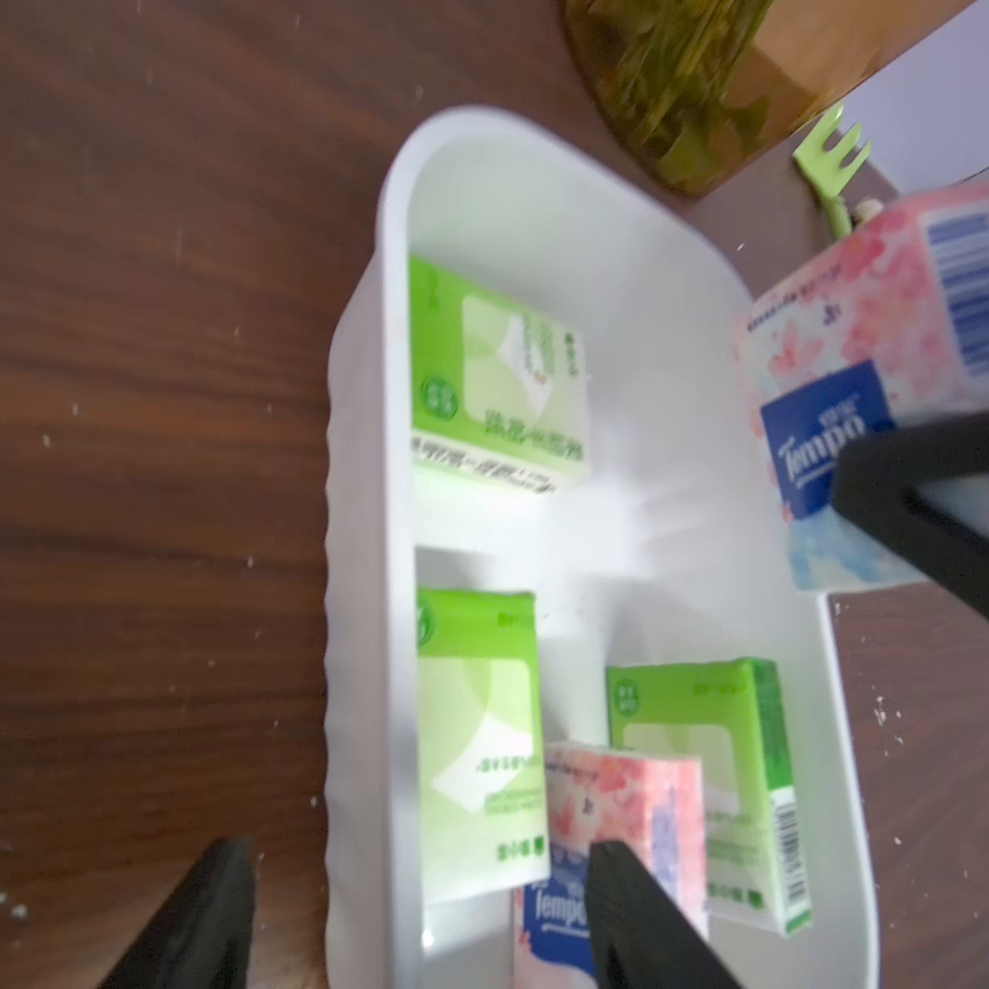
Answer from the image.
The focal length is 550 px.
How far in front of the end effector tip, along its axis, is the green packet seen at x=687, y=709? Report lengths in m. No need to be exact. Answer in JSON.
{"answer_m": 0.08}
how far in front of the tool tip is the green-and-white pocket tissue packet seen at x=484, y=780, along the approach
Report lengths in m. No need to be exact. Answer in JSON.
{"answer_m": 0.04}
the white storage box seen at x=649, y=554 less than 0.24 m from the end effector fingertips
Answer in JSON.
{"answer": true}
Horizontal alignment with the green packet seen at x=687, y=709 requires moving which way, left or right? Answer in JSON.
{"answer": "right"}
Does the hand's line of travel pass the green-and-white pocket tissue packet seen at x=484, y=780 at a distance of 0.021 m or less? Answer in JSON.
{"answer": false}
